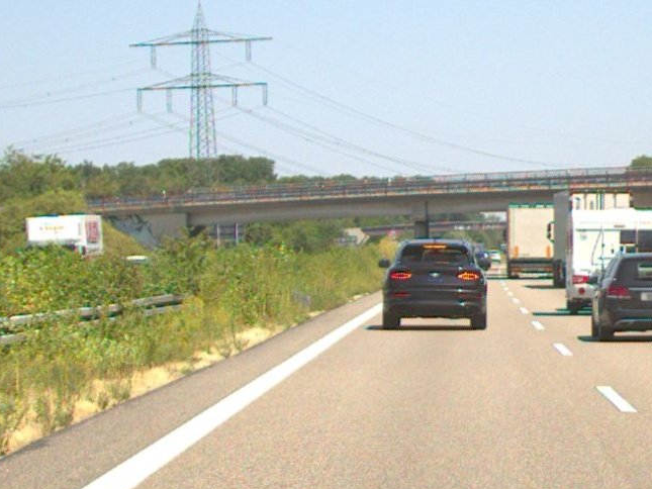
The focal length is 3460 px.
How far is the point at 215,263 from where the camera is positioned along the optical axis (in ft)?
209

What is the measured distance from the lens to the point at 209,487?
2196cm

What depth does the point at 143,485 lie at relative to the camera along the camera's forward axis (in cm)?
2190

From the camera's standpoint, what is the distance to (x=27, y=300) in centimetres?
3576

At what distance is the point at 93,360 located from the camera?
3634cm

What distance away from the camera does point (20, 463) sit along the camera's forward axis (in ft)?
80.9
